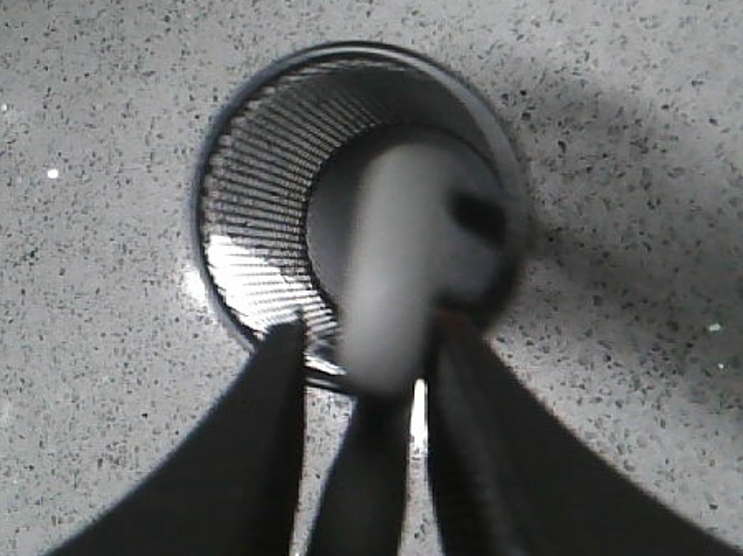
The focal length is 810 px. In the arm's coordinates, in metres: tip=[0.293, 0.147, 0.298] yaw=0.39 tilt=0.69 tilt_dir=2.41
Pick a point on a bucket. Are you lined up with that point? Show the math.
Bucket: pixel (263, 210)
Where the gripper would land, going straight down: (372, 379)
Gap right in the picture ≈ -0.077 m
Gap up in the picture ≈ 0.052 m
Picture right, in the arm's axes = (cos(yaw), sin(yaw)) = (cos(0.39), sin(0.39)) = (0.925, 0.380)
Picture up, in the arm's axes = (-sin(yaw), cos(yaw)) = (-0.380, 0.925)
Move = gap right · picture right + gap up · picture up = -0.077 · (0.925, 0.380) + 0.052 · (-0.380, 0.925) = (-0.091, 0.019) m
Target = tip + move = (0.293, 0.147) + (-0.091, 0.019) = (0.202, 0.166) m
Length of the move = √((-0.091)² + 0.019²) = 0.093 m
Lined up (within 0.02 m)? 0.093 ≥ 0.02, so no
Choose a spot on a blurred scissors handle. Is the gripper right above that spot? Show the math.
Blurred scissors handle: pixel (397, 258)
Where the gripper would land, going straight down: (372, 379)
Gap right in the picture ≈ 0.005 m
Gap up in the picture ≈ 0.017 m
Picture right, in the arm's axes = (cos(yaw), sin(yaw)) = (cos(0.39), sin(0.39)) = (0.925, 0.380)
Picture up, in the arm's axes = (-sin(yaw), cos(yaw)) = (-0.380, 0.925)
Move = gap right · picture right + gap up · picture up = 0.005 · (0.925, 0.380) + 0.017 · (-0.380, 0.925) = (-0.002, 0.018) m
Target = tip + move = (0.293, 0.147) + (-0.002, 0.018) = (0.291, 0.165) m
Length of the move = √((-0.002)² + 0.018²) = 0.018 m
Lined up (within 0.02 m)? 0.018 < 0.02, so yes
